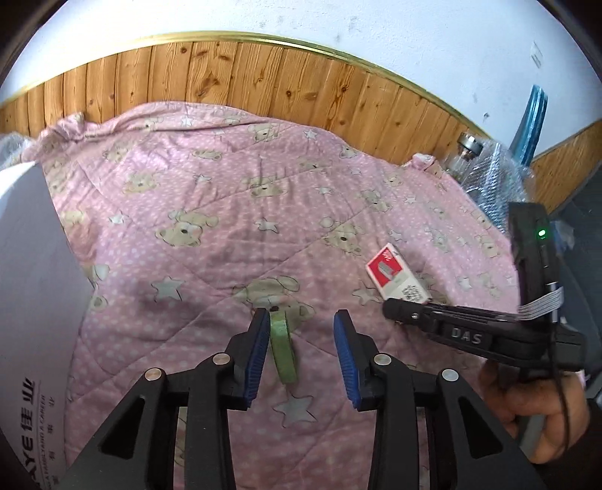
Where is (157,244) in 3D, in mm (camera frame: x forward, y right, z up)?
(193, -138, 11)

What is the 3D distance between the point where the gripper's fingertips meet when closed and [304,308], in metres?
0.057

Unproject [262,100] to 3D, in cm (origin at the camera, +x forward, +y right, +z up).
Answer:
(39.8, -8.0, 32.0)

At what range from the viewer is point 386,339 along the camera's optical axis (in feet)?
0.596

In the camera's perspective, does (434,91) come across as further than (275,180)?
Yes

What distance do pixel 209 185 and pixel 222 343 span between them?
212 mm

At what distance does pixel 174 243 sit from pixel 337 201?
22.5 cm

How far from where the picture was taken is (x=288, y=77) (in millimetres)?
369

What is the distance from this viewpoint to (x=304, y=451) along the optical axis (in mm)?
107

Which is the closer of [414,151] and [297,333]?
[297,333]

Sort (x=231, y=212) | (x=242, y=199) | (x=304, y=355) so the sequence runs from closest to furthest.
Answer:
(x=304, y=355) < (x=231, y=212) < (x=242, y=199)

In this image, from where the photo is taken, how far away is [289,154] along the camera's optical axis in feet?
1.297

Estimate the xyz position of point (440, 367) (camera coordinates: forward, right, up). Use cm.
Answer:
(16.9, 13.0, -10.4)

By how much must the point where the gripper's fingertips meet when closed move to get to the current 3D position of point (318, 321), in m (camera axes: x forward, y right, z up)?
(0.050, 0.014, -0.018)

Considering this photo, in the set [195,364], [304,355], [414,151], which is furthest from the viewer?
[414,151]

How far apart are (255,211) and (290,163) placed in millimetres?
158

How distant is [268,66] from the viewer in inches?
13.51

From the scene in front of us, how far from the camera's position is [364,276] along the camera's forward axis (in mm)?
230

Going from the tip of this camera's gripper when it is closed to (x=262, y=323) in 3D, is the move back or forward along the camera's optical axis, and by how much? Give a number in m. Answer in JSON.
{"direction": "back", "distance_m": 0.026}

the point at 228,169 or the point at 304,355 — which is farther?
the point at 228,169

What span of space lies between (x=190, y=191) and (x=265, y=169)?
12.5 centimetres

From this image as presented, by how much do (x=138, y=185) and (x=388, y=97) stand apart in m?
0.531

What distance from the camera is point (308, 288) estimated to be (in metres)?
0.202

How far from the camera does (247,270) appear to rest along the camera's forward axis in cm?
20.1

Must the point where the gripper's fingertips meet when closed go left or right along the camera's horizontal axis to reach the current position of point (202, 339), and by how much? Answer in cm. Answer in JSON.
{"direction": "left", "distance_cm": 6.9}

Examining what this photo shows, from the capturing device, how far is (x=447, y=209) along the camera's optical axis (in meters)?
0.428

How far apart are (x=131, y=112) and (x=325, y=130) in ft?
1.406
